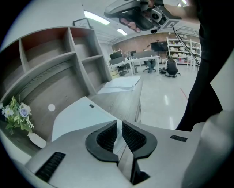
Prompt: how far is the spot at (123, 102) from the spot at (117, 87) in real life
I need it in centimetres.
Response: 17.4 centimetres

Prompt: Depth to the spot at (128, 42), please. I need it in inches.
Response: 150.3 inches

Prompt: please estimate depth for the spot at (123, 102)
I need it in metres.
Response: 0.271 metres

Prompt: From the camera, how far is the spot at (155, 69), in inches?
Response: 93.5 inches

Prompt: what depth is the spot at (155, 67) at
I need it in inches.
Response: 101.4 inches

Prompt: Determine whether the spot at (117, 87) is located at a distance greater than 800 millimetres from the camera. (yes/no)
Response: No

